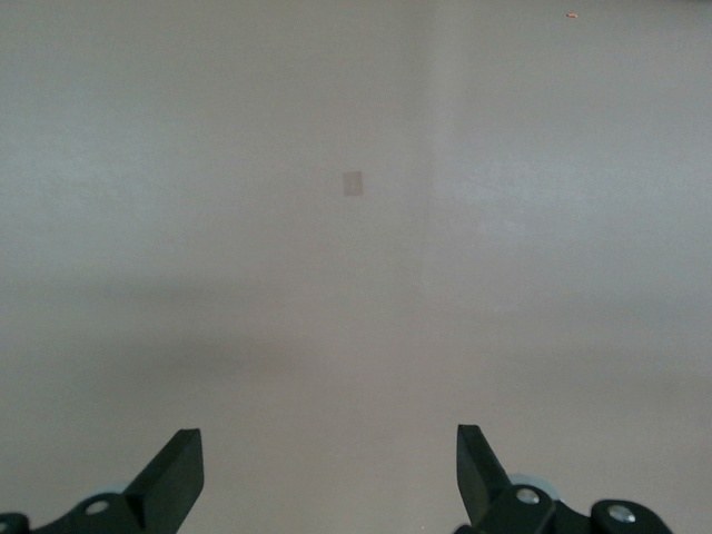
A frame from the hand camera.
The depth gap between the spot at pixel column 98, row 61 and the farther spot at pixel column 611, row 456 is 3.1 inches.
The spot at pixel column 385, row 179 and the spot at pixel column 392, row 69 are 5.3 inches apart.
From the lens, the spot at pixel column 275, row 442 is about 22.5 inches away.
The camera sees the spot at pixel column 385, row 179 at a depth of 21.3 inches.
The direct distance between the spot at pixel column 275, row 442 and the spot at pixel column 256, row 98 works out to 17.4 inches.
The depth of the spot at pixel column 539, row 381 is 22.7 inches.
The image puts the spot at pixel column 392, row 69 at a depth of 20.8 inches.
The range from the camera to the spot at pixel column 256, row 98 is 20.7 inches.
